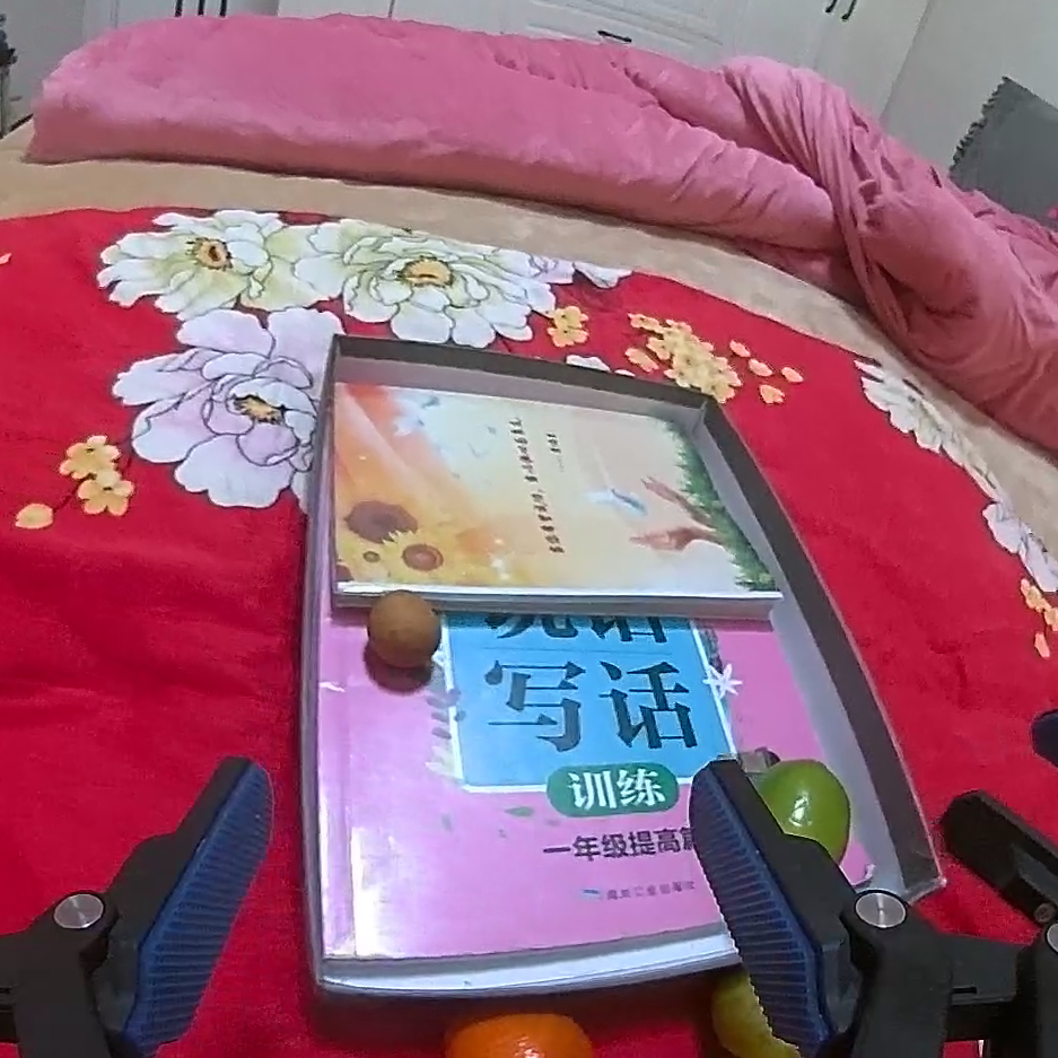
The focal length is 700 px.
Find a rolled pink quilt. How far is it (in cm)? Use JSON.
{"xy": [503, 107], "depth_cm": 59.7}
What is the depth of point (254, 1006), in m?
0.164
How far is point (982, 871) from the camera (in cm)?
12.3
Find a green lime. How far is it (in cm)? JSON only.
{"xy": [807, 807], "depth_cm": 20.9}
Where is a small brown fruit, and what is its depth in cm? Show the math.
Location: (403, 640)
Edge pixels: (389, 669), (414, 594)
Apparent span = sqrt((414 - 389)^2 + (669 - 594)^2) = 79 px
Physical span ≈ 2.8 cm
Distance from the camera = focal length * physical span / apparent span = 700 * 2.8 / 79 = 24.8 cm
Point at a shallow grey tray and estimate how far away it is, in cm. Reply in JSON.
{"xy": [841, 649], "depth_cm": 28.1}
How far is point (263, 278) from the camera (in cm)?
38.5
